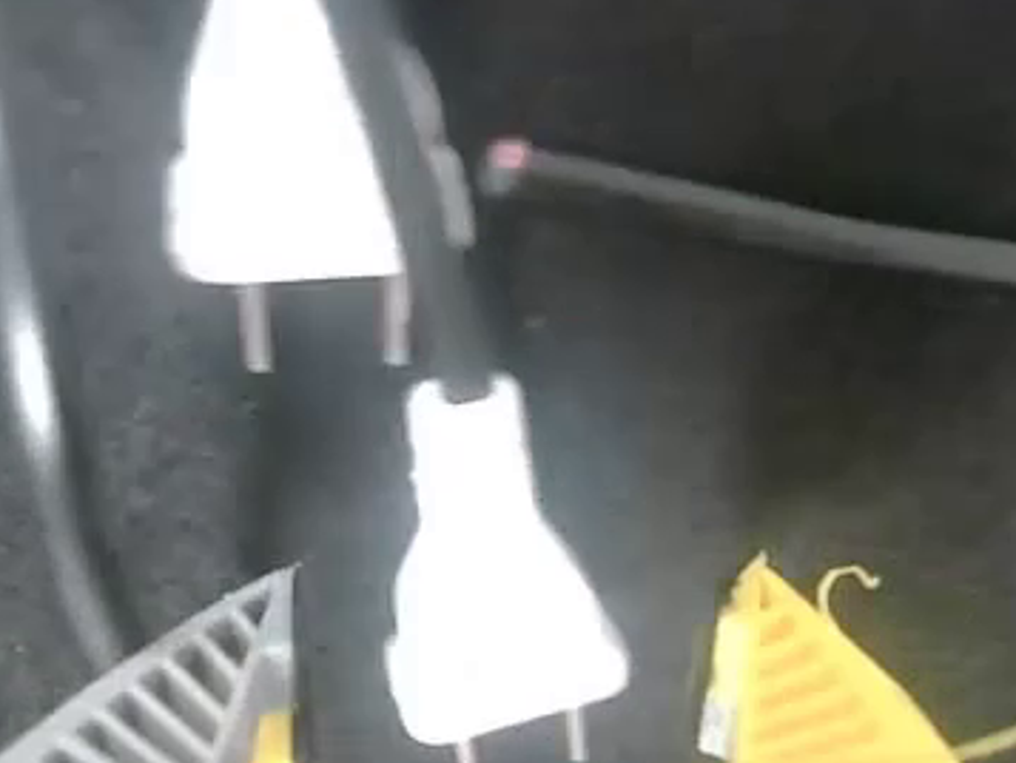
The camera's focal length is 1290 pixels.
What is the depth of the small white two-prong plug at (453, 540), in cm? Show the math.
Real span ≈ 3.1 cm
Endpoints: (407, 429), (529, 720)
Apparent span = sqrt((529 - 407)^2 + (720 - 429)^2) = 316 px
Distance from the camera = focal length * real span / apparent span = 1290 * 3.1 / 316 = 12.7 cm
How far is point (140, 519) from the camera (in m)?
0.125
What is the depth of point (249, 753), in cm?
10.5
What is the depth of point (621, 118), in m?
0.109
